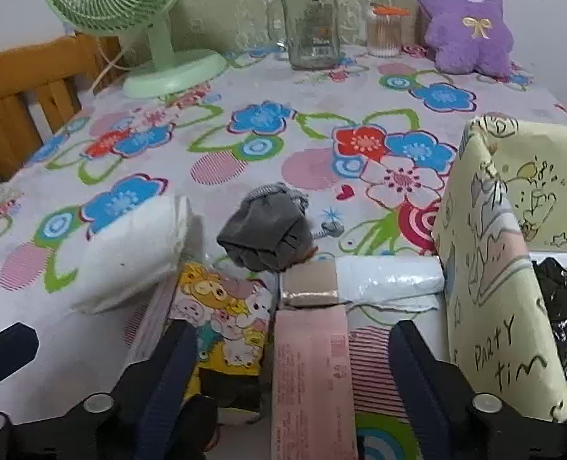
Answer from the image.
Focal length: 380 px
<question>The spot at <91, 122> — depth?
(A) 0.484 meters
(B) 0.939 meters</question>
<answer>(A) 0.484 meters</answer>
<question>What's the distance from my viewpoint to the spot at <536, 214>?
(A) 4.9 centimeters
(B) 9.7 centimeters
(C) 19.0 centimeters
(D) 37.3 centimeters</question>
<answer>(C) 19.0 centimeters</answer>
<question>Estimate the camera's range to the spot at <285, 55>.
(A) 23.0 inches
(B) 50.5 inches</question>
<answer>(A) 23.0 inches</answer>
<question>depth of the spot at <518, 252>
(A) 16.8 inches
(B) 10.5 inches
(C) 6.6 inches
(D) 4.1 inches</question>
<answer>(D) 4.1 inches</answer>
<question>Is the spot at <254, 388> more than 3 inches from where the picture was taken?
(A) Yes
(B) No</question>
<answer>(A) Yes</answer>
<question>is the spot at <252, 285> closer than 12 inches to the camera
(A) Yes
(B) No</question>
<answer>(A) Yes</answer>
